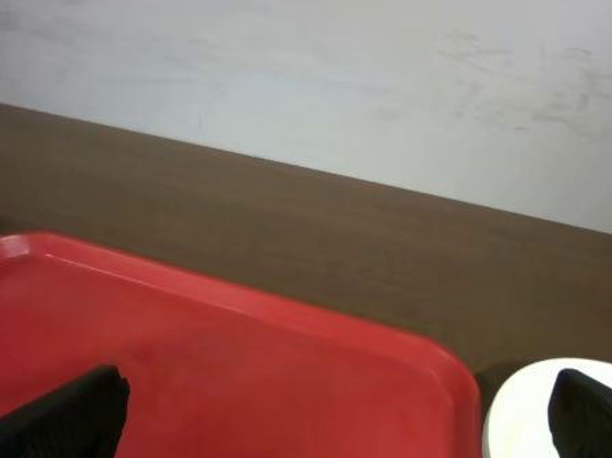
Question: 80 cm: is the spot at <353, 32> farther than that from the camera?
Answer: No.

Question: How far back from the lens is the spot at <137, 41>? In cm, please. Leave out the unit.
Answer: 63.2

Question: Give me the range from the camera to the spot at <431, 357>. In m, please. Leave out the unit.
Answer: 0.324

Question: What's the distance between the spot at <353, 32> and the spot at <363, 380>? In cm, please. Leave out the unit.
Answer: 42.4

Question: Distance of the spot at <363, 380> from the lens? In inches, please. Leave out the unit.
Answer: 12.2

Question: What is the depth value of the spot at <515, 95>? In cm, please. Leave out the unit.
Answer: 52.6

